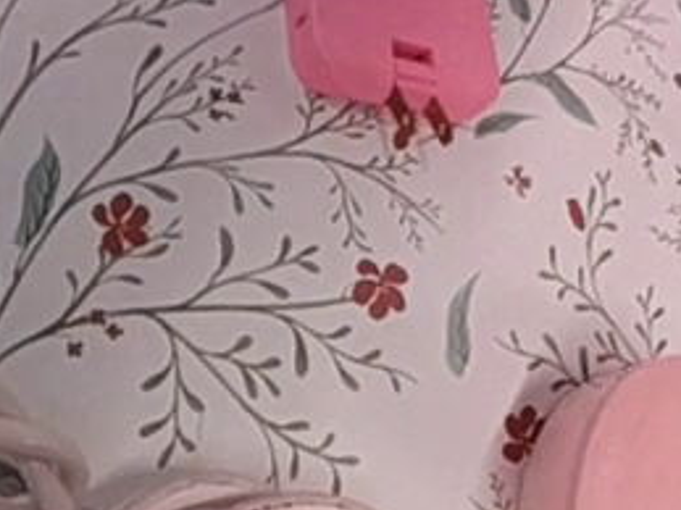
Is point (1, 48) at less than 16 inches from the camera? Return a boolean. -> True
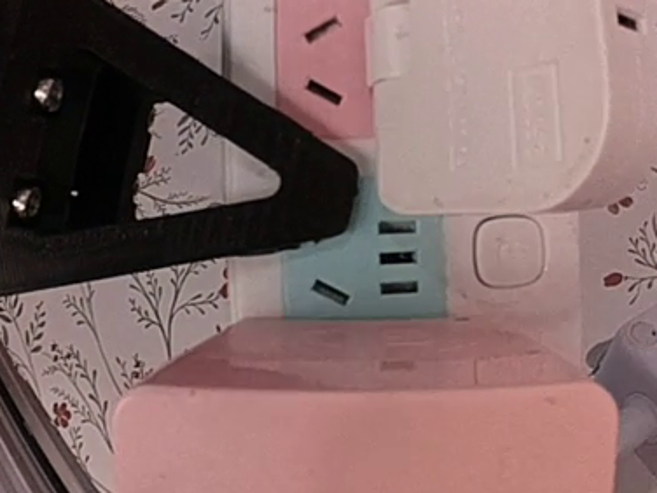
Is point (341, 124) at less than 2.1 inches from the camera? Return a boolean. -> False
